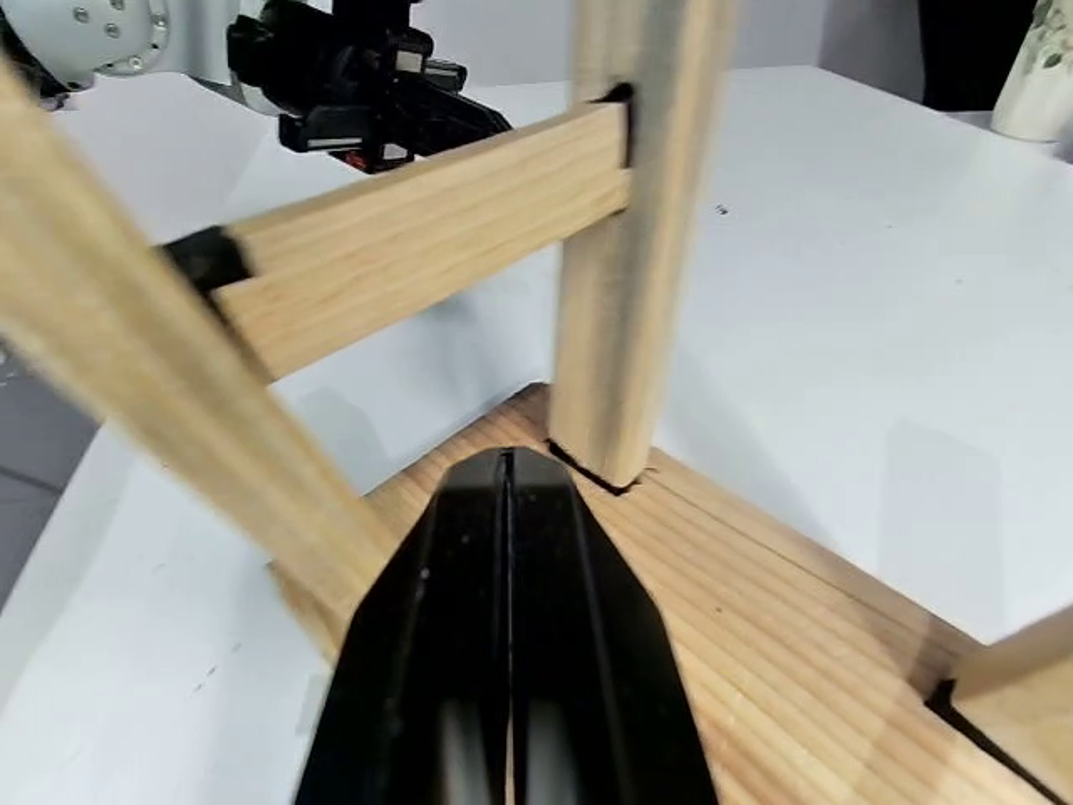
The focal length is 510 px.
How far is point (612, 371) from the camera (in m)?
0.168
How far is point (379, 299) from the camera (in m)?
0.108
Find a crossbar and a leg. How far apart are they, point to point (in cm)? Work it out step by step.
Crossbar: pixel (421, 228), depth ~ 10.6 cm
Leg: pixel (636, 254), depth ~ 14.2 cm
Offset across the image ~ 5.3 cm
Depth offset = 14.2 - 10.6 = 3.6 cm
Distance = sqrt(offset across the image**2 + depth offset**2) = sqrt(5.3**2 + 3.6**2) = 6.4 cm
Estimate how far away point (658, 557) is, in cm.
17.5
